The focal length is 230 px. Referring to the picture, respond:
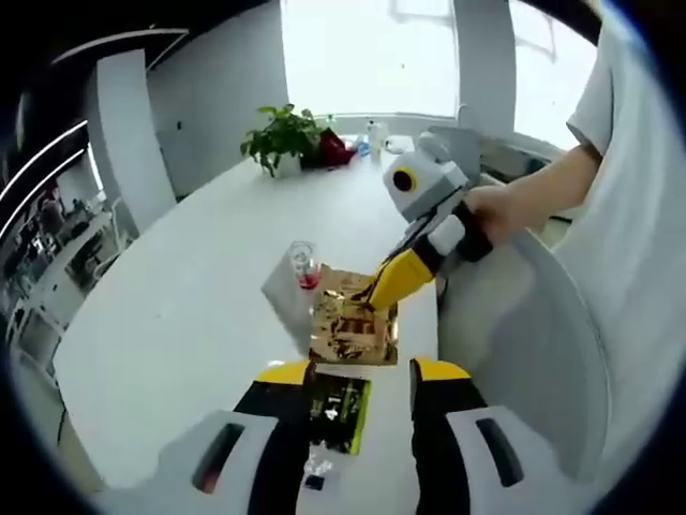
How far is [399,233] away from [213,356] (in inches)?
20.15

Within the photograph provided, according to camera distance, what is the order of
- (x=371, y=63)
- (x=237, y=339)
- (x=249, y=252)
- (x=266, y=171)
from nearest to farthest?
(x=237, y=339) → (x=249, y=252) → (x=266, y=171) → (x=371, y=63)

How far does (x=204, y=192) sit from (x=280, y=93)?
5.679 feet

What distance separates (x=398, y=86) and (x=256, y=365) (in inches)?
95.74

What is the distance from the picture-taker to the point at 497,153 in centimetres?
167.0

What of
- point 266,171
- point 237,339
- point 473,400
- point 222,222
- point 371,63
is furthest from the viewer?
point 371,63

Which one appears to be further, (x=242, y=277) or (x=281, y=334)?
(x=242, y=277)

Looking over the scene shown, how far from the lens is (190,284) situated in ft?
1.55

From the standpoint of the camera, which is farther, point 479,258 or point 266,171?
point 266,171

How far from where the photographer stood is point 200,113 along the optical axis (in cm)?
205.3

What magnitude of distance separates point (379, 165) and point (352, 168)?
0.14 metres

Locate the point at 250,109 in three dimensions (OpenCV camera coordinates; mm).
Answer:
(-1143, -1727, 2072)

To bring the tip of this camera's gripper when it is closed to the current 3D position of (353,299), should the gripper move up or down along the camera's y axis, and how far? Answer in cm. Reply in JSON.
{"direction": "up", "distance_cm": 2.2}

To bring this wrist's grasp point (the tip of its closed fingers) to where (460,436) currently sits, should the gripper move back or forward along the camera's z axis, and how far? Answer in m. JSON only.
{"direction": "back", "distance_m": 0.080}

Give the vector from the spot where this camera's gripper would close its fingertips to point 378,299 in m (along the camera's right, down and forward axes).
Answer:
(0.024, -0.021, 0.030)

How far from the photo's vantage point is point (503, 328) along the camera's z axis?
0.841ft

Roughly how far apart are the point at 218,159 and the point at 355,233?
287.6 centimetres

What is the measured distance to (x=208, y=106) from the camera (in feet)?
6.58

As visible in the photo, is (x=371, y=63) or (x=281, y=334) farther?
(x=371, y=63)

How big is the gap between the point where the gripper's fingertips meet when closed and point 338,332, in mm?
22

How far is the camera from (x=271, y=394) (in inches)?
2.72

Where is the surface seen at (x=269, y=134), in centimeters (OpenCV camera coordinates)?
(-33.8, -52.9, 83.6)

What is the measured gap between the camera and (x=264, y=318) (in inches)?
15.66

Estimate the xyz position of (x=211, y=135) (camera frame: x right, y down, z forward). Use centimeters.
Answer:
(-178.2, -159.2, 226.5)

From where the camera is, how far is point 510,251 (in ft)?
0.90

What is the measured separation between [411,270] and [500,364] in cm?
23.9

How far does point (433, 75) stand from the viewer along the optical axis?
5.172 ft
